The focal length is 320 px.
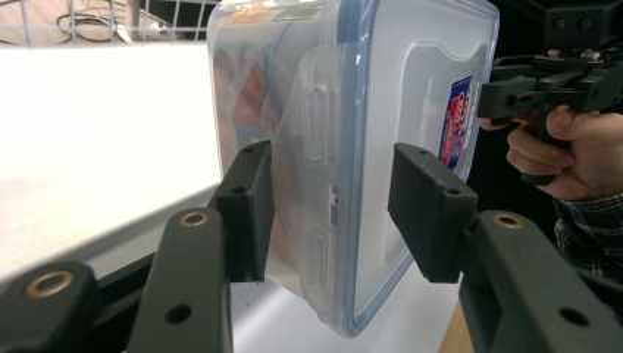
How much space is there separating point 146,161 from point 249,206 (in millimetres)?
124

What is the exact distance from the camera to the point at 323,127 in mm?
111

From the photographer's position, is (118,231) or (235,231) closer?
(235,231)

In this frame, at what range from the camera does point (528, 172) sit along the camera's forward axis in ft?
0.917

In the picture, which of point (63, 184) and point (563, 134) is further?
point (563, 134)

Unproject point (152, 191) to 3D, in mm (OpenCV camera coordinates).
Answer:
(-83, 8, 165)

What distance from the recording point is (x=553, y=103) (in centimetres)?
21.7

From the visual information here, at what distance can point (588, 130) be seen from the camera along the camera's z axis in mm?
225

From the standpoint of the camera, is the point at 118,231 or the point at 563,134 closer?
the point at 118,231

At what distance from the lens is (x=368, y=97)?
106 mm

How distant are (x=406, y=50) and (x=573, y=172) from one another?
8.91 inches

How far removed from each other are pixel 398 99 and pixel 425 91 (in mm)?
37

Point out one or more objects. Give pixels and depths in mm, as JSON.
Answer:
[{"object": "container", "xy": [368, 111], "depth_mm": 110}]

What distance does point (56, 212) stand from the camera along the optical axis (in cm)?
13.8

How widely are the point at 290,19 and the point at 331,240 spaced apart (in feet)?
0.276

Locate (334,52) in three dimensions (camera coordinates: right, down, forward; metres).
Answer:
(0.007, -0.039, 0.099)

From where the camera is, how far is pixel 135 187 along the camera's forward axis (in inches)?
6.40

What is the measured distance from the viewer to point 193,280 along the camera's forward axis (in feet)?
0.189
